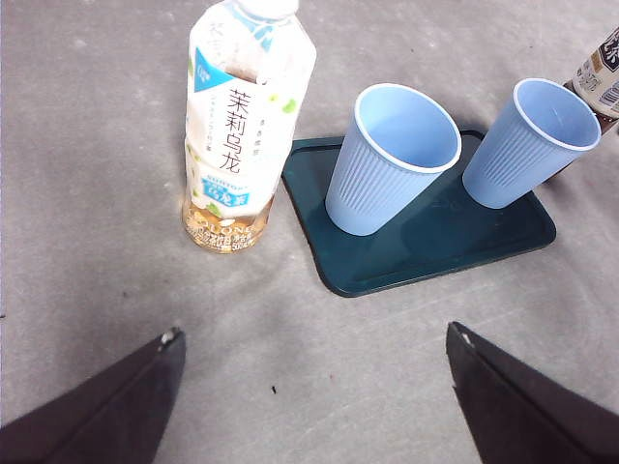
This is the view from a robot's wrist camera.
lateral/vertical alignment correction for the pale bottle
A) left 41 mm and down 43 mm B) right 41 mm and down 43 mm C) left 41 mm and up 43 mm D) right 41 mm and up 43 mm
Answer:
C) left 41 mm and up 43 mm
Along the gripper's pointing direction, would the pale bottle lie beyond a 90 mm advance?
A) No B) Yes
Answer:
B) Yes
